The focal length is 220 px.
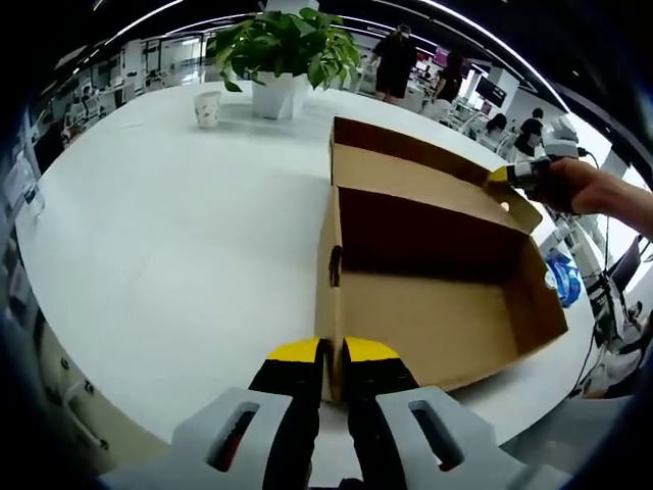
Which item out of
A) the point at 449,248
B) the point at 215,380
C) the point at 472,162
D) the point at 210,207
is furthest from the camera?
the point at 472,162

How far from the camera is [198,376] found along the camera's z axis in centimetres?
12.9

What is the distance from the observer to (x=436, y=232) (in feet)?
0.65

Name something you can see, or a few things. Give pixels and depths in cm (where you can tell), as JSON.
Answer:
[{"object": "brown cardboard shoe box", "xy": [439, 306], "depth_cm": 20.1}, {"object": "potted plant", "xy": [284, 51]}, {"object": "white table", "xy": [184, 245], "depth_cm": 20.2}, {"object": "lid", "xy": [418, 168], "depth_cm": 27.8}, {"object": "white cup", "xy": [208, 107], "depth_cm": 34.6}]

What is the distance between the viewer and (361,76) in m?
2.31

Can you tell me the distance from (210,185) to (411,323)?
12.26 inches

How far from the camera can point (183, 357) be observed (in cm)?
13.4

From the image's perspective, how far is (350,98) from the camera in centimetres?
75.4

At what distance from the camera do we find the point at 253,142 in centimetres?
36.5

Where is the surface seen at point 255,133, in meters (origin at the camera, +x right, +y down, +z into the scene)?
(-0.167, -0.233, 0.391)

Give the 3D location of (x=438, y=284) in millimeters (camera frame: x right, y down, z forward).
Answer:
(116, 46, 219)

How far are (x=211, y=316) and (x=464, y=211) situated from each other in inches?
11.42

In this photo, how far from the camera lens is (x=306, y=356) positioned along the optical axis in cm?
8.8

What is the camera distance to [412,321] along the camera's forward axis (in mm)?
186

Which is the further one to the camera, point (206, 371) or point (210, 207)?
point (210, 207)

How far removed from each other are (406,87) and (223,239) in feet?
9.78

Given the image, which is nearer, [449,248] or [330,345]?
[330,345]

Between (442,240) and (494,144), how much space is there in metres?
3.60
